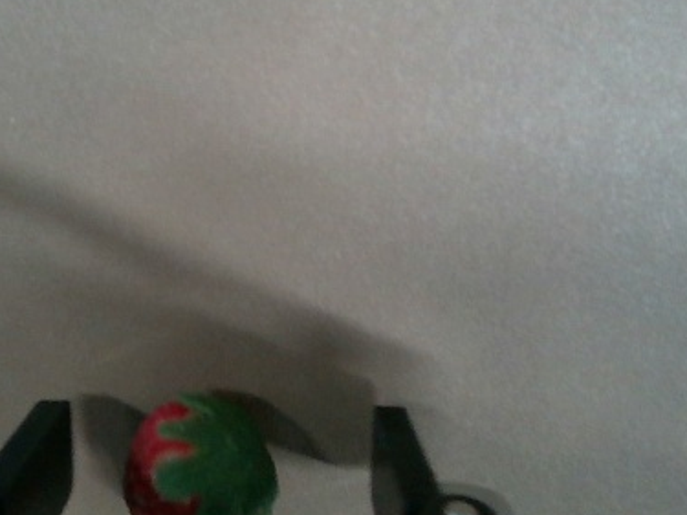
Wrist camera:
Query: is the strawberry at (x=202, y=477) closer than 30 cm to the camera
Result: yes
Query: What distance is there between the spot at pixel (x=447, y=356) and the strawberry at (x=202, y=477) in cm? Tell me briefly.
Result: Going straight from the spot at pixel (x=447, y=356) to the strawberry at (x=202, y=477) covers 6 cm.
Query: what depth is the spot at pixel (x=24, y=242) at
Answer in cm. Tell me briefly.
Result: Along the camera's viewing axis, the spot at pixel (x=24, y=242) is 14 cm out.
Query: Say whether the spot at pixel (x=447, y=356) is located less than 20 cm from the camera that shot this.
Result: yes
